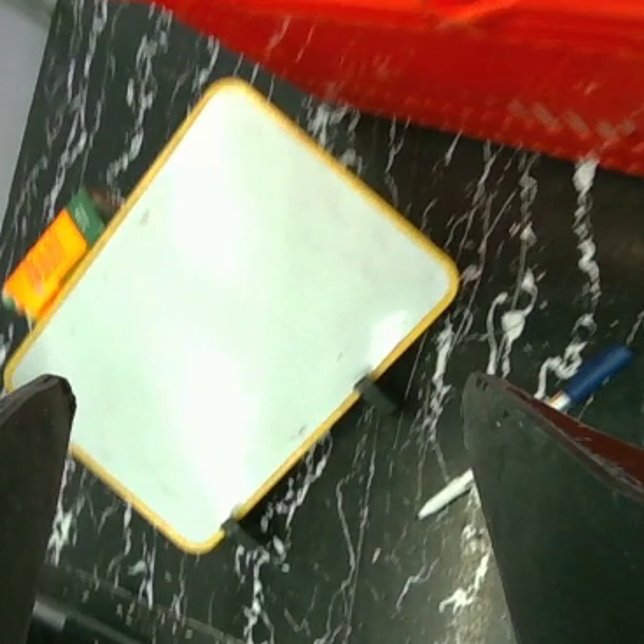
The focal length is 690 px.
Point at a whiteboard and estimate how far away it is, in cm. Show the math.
Position in the image: (254, 282)
Edges: (110, 225), (333, 419)
Size in the image = sqrt((333 - 110)^2 + (419 - 225)^2) = 296 px
Physical size: about 20.9 cm
Distance from the camera = focal length * physical size / size in the image = 690 * 20.9 / 296 = 48.7 cm
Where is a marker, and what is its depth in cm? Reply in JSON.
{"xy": [615, 357], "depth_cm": 39.1}
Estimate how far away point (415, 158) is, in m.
0.52
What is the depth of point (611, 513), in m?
0.09
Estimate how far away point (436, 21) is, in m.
0.26
